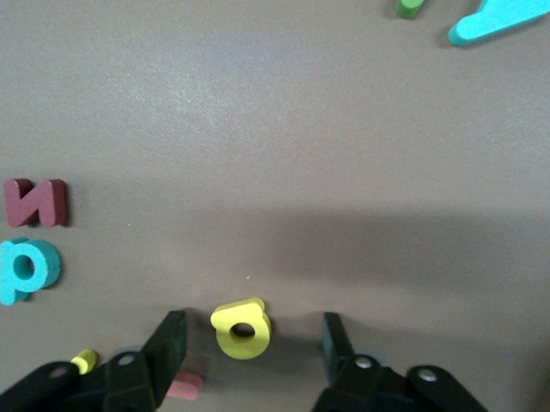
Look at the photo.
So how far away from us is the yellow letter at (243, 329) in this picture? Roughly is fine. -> Maybe 0.16 m.
